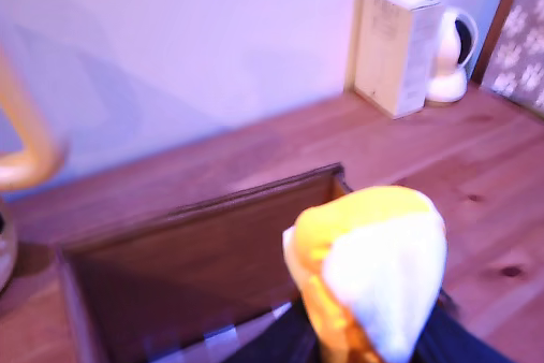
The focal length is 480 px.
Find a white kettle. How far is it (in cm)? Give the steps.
Pixel: (444, 75)
Opposite edges: (445, 103), (462, 11)
Size in pixels = √((462 − 445)² + (103 − 11)²) = 94 px
True size ≈ 12.3 cm
Distance = focal length × true size / size in pixels = 480 × 12.3 / 94 = 62.8 cm
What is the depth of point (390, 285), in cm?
8.6
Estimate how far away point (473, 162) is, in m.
0.584
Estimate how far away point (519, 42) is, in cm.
65.5
